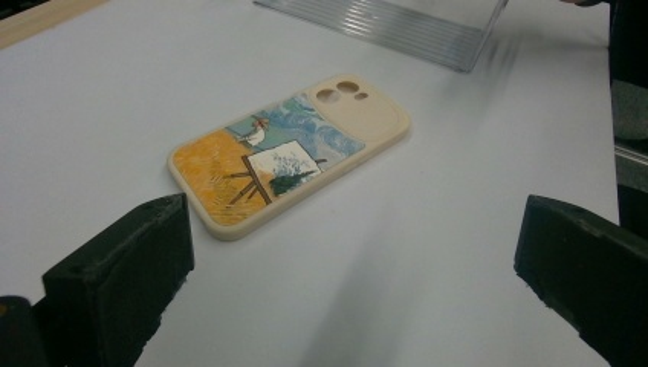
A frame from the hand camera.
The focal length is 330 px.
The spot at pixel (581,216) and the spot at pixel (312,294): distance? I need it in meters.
About 0.138 meters.
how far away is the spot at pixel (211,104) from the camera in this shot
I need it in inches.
Roughly 10.6 inches from the viewpoint.
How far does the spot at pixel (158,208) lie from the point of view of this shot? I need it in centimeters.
About 7.8 centimeters.
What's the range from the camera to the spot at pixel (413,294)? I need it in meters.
0.187 meters or so.
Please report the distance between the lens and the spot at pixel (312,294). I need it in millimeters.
Close to 183 millimeters.
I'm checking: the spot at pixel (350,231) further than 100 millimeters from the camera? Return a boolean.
true
